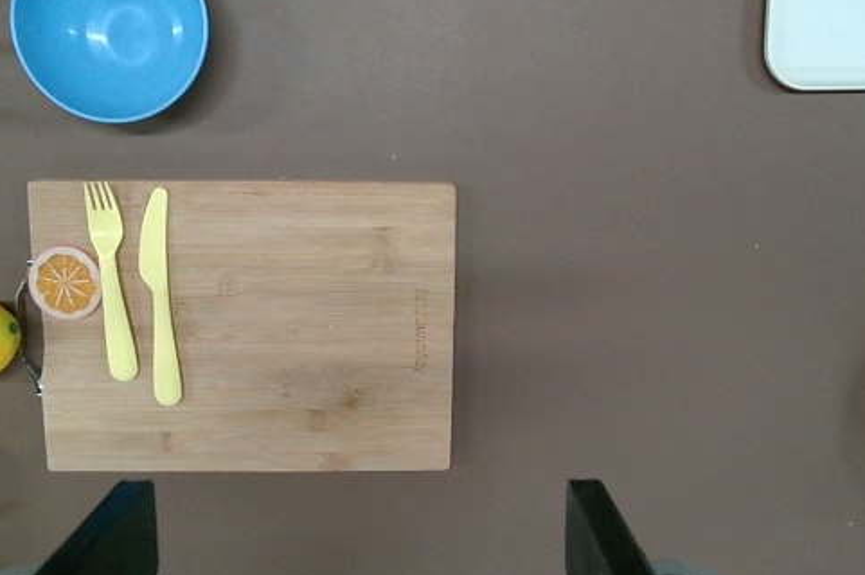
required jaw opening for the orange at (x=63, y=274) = 5.5 centimeters
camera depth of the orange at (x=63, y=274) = 54.0 centimeters
